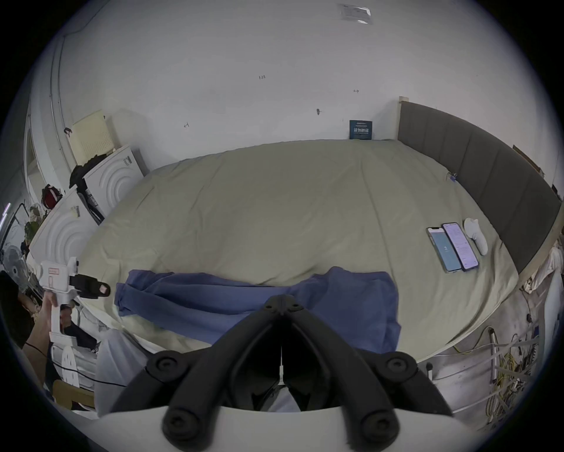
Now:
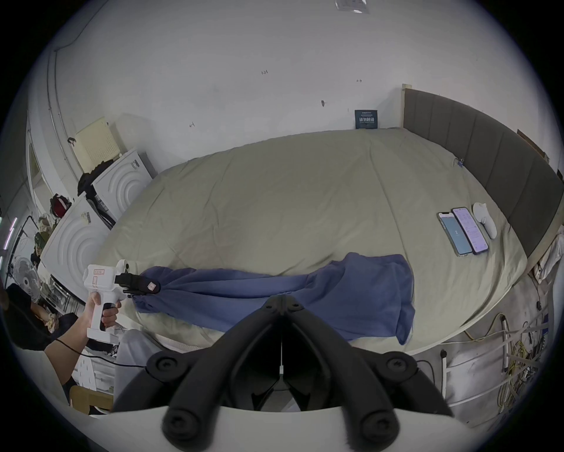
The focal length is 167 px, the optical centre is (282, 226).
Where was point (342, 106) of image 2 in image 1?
[336, 115]
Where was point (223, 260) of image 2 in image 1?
[204, 266]
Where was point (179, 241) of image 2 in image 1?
[163, 243]
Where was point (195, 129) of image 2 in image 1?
[189, 130]
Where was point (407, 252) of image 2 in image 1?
[393, 268]
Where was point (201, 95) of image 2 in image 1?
[198, 96]
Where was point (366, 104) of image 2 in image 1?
[361, 115]
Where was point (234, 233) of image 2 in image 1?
[217, 239]
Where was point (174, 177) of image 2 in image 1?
[164, 177]
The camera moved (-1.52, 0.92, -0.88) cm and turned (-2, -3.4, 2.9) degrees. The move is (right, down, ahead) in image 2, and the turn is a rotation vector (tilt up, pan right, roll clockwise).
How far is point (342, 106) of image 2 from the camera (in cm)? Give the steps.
Same point in image 1: (336, 115)
Lens distortion: too large to triangulate
Depth: about 89.8 cm
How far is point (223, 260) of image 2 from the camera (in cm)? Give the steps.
Same point in image 1: (204, 266)
Lens distortion: too large to triangulate
Depth: about 38.8 cm
